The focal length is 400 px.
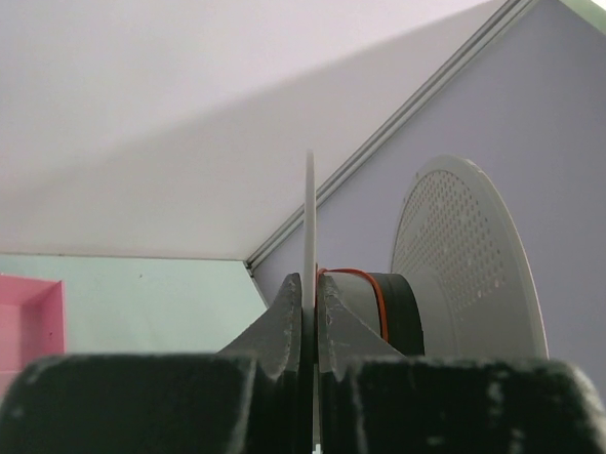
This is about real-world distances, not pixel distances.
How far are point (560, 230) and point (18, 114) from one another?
0.888 m

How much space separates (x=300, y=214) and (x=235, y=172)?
0.292 meters

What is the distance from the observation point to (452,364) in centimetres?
3.3

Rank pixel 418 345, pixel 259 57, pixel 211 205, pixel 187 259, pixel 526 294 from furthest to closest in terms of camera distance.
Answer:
pixel 187 259, pixel 211 205, pixel 259 57, pixel 418 345, pixel 526 294

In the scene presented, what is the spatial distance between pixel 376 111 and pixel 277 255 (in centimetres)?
47.8

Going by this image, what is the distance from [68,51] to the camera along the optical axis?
0.482m

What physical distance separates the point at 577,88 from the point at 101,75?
81.0 cm

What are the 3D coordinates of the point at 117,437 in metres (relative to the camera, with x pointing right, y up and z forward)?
(-0.014, -0.016, 0.031)

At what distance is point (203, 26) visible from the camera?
537 mm

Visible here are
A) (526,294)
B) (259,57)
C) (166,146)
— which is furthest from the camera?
(166,146)

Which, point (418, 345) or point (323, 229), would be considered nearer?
point (418, 345)

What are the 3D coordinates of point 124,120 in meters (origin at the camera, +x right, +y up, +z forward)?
(-0.260, 0.155, 0.593)

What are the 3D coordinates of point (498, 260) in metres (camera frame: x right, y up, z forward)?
(0.063, -0.011, 0.125)

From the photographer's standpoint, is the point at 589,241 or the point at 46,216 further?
the point at 589,241

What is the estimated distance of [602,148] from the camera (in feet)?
2.329

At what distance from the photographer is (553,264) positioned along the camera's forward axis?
2.439 feet

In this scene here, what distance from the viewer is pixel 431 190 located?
0.606 feet

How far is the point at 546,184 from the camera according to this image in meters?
0.759

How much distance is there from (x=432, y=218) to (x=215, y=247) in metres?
0.878

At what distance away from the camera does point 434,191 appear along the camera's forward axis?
18.2cm

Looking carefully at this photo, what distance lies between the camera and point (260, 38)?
59.6 cm

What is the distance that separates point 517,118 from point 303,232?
0.571 meters

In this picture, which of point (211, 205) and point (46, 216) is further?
point (211, 205)
